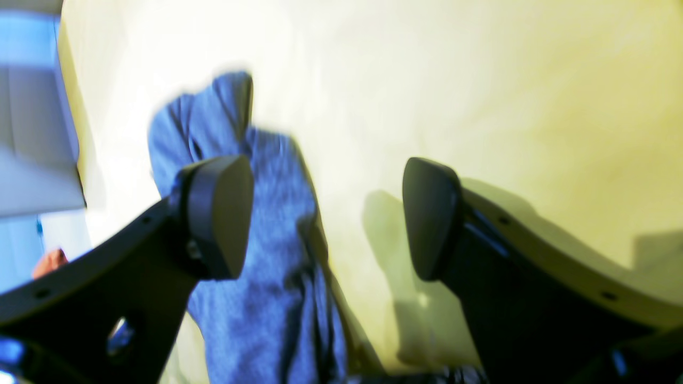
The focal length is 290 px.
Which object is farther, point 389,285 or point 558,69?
point 389,285

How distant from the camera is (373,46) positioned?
0.166 metres

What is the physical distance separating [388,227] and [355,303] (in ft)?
0.194

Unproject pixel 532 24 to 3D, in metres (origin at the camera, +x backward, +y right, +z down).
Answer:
(-0.122, 0.080, -0.071)

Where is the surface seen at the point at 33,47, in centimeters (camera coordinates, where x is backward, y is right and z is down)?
(-63.6, -68.6, -32.2)

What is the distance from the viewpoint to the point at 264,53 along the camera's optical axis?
22.7cm

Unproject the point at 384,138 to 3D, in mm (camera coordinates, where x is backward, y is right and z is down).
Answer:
(-171, 25, -31)

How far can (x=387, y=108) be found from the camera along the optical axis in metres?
0.167

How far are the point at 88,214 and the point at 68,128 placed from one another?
0.215 m

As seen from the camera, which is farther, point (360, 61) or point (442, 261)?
point (360, 61)

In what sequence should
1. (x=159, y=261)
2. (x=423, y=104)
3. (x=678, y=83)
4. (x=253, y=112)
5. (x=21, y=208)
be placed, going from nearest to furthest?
1. (x=159, y=261)
2. (x=678, y=83)
3. (x=423, y=104)
4. (x=253, y=112)
5. (x=21, y=208)

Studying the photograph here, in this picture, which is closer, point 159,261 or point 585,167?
point 159,261

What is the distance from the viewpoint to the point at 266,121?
0.232 meters

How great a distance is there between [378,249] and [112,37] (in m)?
0.520

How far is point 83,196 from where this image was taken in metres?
0.613

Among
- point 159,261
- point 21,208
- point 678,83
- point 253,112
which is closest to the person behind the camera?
point 159,261

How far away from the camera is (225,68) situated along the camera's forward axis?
0.262m

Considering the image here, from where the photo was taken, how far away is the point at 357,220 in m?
0.191

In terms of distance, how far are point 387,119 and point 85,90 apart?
2.127 ft

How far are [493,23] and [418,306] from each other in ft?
0.490

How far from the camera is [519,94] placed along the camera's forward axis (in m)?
0.128

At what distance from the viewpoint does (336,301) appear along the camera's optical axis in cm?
20.5

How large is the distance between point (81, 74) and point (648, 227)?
79.0 cm
